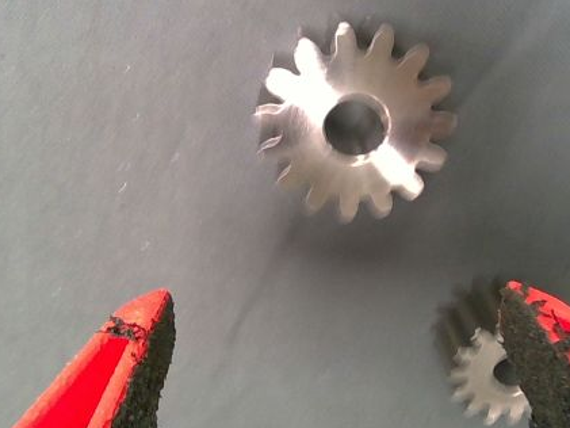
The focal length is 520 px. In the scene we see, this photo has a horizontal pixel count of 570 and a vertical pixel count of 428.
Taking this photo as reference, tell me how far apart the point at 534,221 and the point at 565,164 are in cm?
2.0

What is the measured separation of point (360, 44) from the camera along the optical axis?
0.142 m

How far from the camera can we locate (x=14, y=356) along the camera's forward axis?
181 millimetres

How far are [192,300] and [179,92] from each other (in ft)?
0.224

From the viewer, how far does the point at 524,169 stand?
159 mm

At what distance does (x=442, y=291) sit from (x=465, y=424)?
0.199 ft

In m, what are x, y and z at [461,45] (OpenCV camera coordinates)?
(0.051, -0.048, 0.144)

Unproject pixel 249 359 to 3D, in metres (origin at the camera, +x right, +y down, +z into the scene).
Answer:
(-0.012, 0.050, 0.187)

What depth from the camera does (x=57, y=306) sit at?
0.568 ft

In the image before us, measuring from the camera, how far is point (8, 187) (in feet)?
0.520

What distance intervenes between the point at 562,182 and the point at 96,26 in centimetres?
14.8

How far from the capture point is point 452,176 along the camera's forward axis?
0.159 meters

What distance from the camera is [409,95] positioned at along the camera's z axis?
0.143 metres

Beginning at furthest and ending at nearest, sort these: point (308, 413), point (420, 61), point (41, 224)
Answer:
point (308, 413), point (41, 224), point (420, 61)

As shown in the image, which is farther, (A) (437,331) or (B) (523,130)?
(A) (437,331)

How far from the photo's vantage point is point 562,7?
0.143 metres

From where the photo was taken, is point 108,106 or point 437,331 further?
point 437,331

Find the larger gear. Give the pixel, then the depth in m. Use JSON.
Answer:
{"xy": [356, 127], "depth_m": 0.148}
